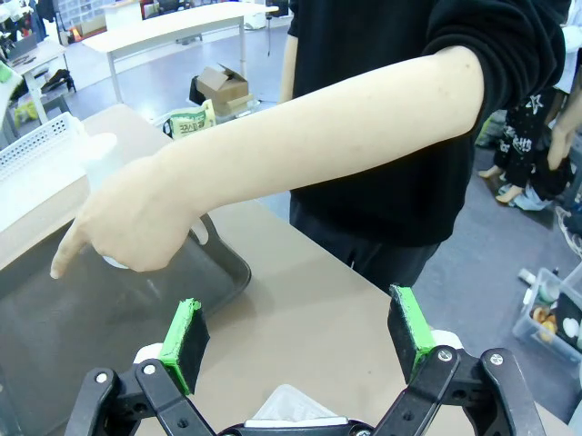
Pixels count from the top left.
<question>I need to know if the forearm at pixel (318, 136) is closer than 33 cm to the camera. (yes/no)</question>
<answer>yes</answer>
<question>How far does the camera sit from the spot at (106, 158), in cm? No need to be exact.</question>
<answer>31</answer>
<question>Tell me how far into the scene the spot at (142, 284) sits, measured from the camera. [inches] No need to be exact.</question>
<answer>16</answer>
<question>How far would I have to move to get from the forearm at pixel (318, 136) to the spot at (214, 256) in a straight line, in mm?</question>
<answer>255</answer>
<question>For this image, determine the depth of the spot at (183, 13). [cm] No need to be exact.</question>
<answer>182</answer>
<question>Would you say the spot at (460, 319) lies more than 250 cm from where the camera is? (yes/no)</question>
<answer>no</answer>
